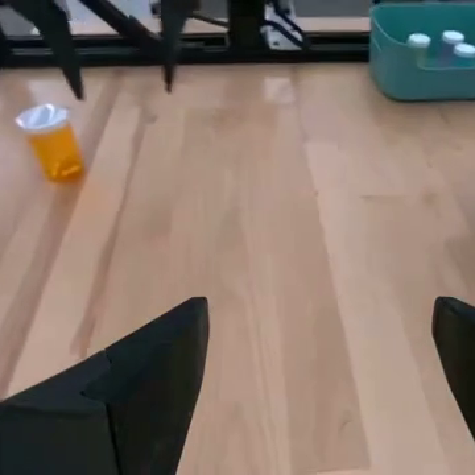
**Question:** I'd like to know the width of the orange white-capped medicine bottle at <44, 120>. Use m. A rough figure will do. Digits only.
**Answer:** 0.04

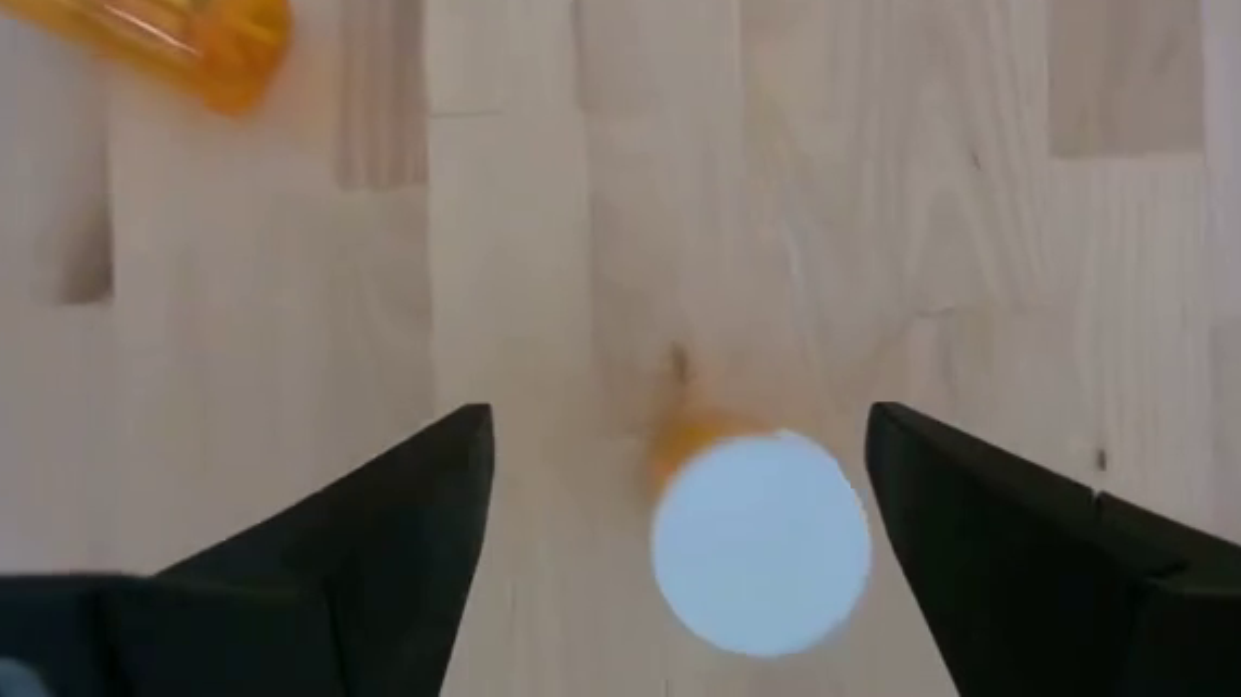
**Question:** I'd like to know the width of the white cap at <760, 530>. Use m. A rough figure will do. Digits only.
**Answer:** 0.04

